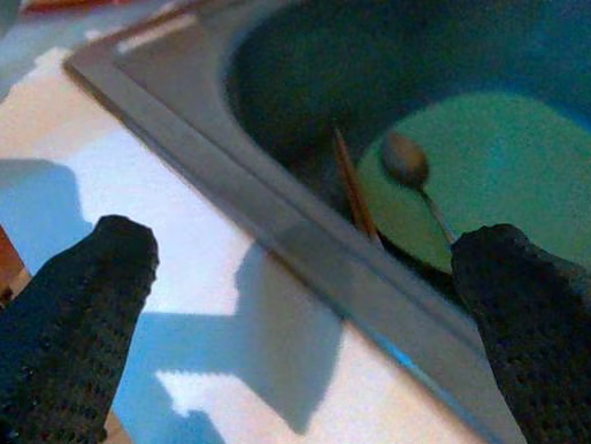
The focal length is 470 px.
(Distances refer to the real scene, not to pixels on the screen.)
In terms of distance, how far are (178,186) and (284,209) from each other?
0.05m

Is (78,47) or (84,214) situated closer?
(84,214)

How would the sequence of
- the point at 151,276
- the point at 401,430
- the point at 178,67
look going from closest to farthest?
the point at 151,276 < the point at 401,430 < the point at 178,67

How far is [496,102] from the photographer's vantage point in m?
0.42

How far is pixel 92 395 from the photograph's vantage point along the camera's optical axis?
7.1 centimetres

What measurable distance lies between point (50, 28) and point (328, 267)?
25.1 centimetres

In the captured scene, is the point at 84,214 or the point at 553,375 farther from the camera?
the point at 84,214

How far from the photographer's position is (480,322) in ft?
0.32

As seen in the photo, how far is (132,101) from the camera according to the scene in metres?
0.23

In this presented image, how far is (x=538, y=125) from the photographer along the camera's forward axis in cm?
40.6

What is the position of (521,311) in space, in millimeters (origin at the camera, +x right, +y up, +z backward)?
(39, -15, -83)

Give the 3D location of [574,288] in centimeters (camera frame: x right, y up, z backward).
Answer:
(4.3, -1.0, -7.3)

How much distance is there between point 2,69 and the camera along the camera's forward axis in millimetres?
257

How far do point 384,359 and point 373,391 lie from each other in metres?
0.01

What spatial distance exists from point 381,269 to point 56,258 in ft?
0.35

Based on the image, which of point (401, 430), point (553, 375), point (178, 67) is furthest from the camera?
point (178, 67)

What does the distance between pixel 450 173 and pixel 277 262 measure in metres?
0.27

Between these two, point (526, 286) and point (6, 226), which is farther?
point (6, 226)

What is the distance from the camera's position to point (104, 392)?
0.08 m

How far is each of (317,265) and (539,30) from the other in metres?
0.35

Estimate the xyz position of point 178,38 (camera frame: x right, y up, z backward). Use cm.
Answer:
(-7.0, 10.8, -26.3)

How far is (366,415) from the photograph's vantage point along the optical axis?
134 mm

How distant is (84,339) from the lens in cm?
6.8
